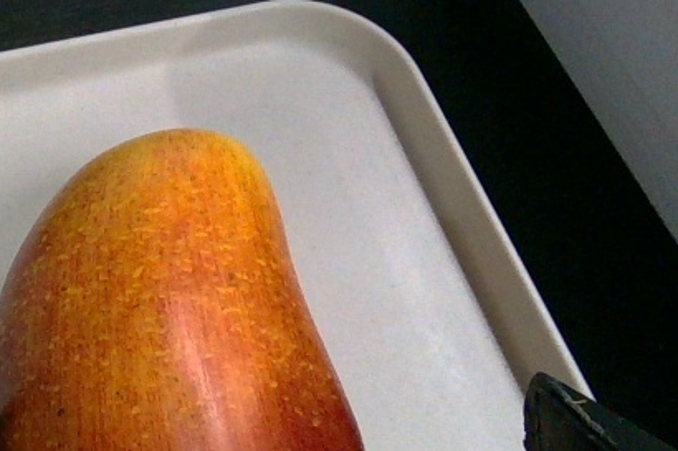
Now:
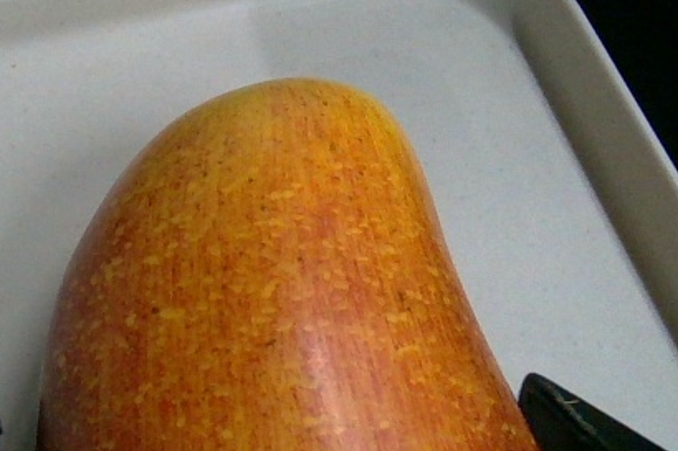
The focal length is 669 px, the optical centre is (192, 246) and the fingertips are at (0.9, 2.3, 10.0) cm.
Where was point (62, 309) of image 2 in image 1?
[4, 295]
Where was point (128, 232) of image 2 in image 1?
[49, 239]
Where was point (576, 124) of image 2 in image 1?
[418, 158]
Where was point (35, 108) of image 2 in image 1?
out of view
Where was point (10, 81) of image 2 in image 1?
out of view
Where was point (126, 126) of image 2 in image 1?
[65, 163]
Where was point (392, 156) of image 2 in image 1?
[240, 183]
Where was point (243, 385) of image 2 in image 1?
[117, 332]
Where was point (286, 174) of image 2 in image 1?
[157, 196]
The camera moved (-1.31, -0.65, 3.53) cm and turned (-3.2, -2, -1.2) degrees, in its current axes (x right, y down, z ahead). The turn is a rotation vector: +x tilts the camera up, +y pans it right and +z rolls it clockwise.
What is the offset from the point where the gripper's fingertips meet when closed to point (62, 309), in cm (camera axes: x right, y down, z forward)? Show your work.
Same point in image 1: (4, 295)
Lens distortion: small
With the camera's turn undone = (4, 295) rotated by (3.2, 2, 1.2) degrees = (29, 254)
Disparity in y = 254 − 309 = -55 px
Pixels from centre = 254 − 246 = 8 px
Depth = (focal length × move down − pixels from centre × move ahead) ÷ disparity = (669 × (-0.65) − 8 × 3.53) ÷ (-55) = (-434.85 − 28.24) ÷ (-55) = -463.09 ÷ (-55) = 8.4 cm
Right of the camera = (x − centre x) × depth ÷ focal length = (62 − 192) × 8.4 ÷ 669 = -1.6 cm
Down from the camera = (y − centre y) × depth ÷ focal length = (309 − 246) × 8.4 ÷ 669 = 0.8 cm
Offset = (right, down, depth) − fingertips = (-1.6, 0.8, 8.4) − (0.9, 2.3, 10.0) = (-2.5, -1.5, -1.6) cm
Is that point where the fingertips would close? no
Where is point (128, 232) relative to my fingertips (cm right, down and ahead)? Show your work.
Same point in image 1: (49, 239)
Lens distortion: small
With the camera's turn undone = (49, 239) rotated by (3.2, 2, 1.2) degrees = (74, 199)
Disparity in x = 74 − 128 = -54 px
Pixels from centre = 74 − 192 = -118 px
Depth = (focal length × move right − pixels from centre × move ahead) ÷ disparity = (669 × (-1.31) − (-118) × 3.53) ÷ (-54) = (-876.39 − (-416.54)) ÷ (-54) = -459.85 ÷ (-54) = 8.5 cm
Right of the camera = (x − centre x) × depth ÷ focal length = (128 − 192) × 8.5 ÷ 669 = -0.8 cm
Down from the camera = (y − centre y) × depth ÷ focal length = (232 − 246) × 8.5 ÷ 669 = -0.2 cm
Offset = (right, down, depth) − fingertips = (-0.8, -0.2, 8.5) − (0.9, 2.3, 10.0) = (-1.7, -2.5, -1.5) cm
Is that point where the fingertips would close? no
